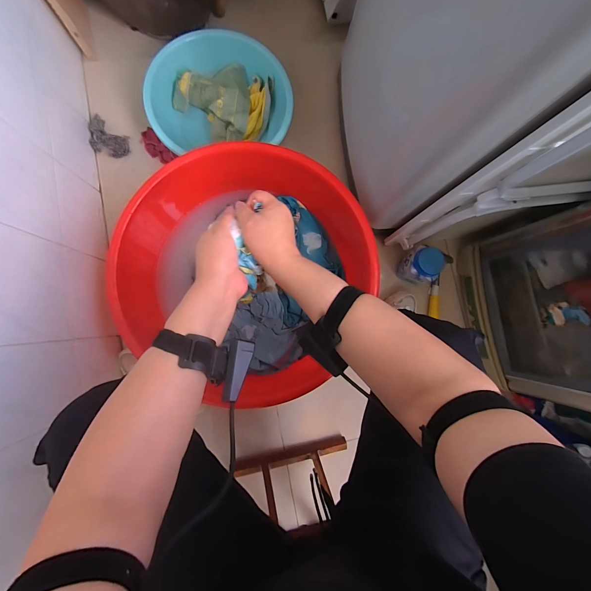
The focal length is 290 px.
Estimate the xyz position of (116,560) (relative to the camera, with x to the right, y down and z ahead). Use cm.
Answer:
(-12.3, 18.3, 20.0)

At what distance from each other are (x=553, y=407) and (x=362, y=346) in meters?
0.699

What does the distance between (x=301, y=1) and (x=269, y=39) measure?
0.466 feet

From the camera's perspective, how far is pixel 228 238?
1.149ft

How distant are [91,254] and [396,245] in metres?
0.776

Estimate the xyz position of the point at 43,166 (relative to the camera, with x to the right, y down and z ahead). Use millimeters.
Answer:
(-505, -259, 583)

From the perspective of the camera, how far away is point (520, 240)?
2.208 ft

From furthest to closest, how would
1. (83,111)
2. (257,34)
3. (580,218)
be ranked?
(257,34)
(83,111)
(580,218)

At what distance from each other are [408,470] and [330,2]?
1134 mm

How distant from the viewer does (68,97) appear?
715 millimetres

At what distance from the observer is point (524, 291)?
69.4cm

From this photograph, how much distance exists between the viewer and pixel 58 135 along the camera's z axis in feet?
2.161

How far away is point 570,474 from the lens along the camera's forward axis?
20.2 cm

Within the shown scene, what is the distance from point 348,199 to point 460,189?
22.8cm

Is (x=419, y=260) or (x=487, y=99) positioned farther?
(x=419, y=260)

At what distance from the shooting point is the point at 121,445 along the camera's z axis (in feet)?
0.790

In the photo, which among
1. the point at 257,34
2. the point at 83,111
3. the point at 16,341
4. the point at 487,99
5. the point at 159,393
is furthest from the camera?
the point at 257,34

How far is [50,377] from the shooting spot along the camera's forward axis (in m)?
0.519

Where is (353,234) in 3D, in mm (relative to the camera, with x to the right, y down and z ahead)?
(140, -146, 697)

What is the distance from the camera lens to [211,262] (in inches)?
13.11

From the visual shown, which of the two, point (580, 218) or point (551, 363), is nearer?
point (580, 218)

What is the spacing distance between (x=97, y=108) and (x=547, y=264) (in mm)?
1200

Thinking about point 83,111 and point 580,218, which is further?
point 83,111
